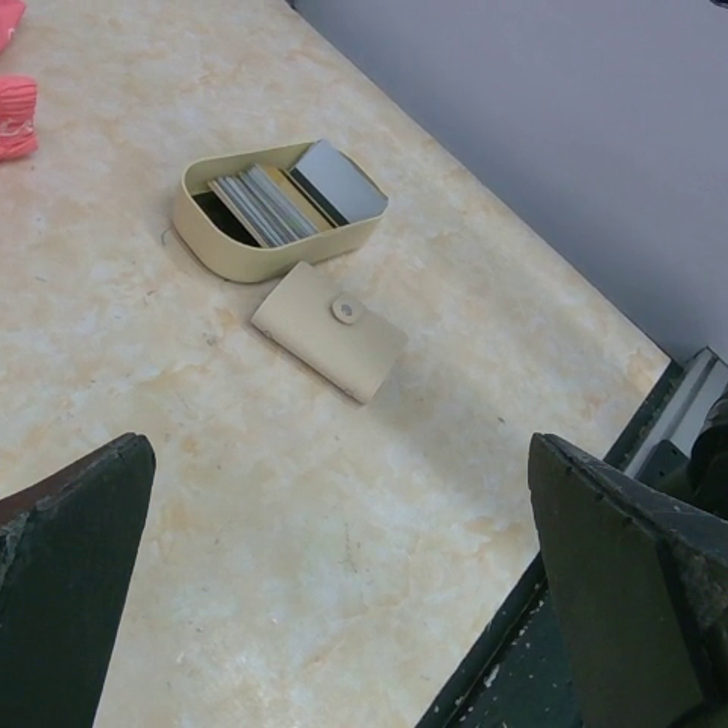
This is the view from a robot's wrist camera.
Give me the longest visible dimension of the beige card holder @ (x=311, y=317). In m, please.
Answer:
0.102 meters or so.
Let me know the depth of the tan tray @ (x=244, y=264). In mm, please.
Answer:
Depth: 482 millimeters.
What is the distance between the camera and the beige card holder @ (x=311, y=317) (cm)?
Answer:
The camera is 48.5 centimeters from the beige card holder @ (x=311, y=317).
